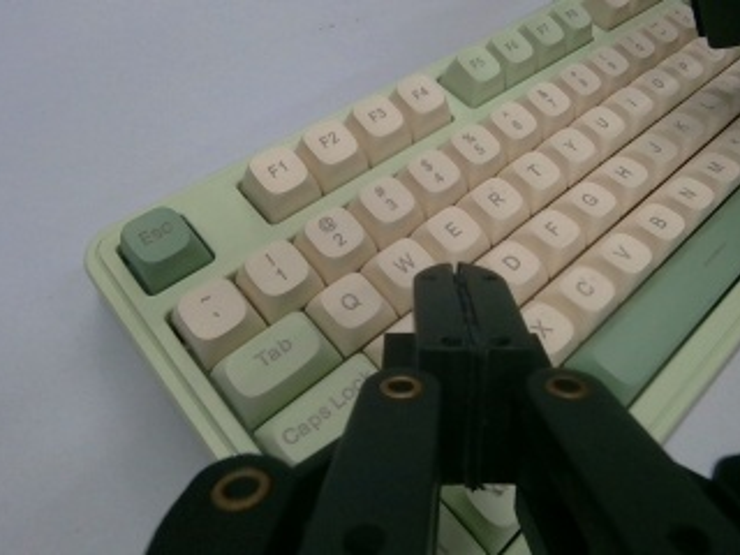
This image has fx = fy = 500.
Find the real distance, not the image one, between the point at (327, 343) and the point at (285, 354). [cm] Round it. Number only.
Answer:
1
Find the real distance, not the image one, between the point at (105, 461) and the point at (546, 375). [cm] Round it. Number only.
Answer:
13
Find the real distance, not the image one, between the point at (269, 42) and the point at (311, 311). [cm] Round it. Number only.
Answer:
18
